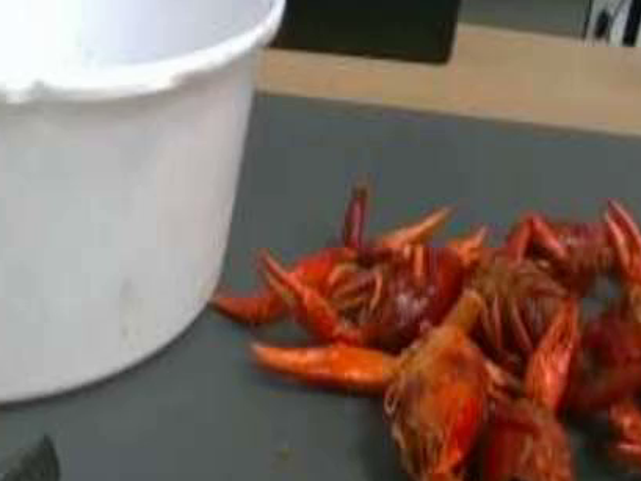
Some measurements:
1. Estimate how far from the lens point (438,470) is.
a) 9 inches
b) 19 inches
a) 9 inches
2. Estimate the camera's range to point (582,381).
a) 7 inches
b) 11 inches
b) 11 inches
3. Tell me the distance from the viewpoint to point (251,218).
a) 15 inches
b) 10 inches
a) 15 inches
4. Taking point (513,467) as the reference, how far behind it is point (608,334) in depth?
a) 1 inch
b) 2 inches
b) 2 inches
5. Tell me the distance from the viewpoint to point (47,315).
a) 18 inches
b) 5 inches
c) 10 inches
c) 10 inches
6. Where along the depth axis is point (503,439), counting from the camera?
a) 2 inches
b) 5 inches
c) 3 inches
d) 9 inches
d) 9 inches
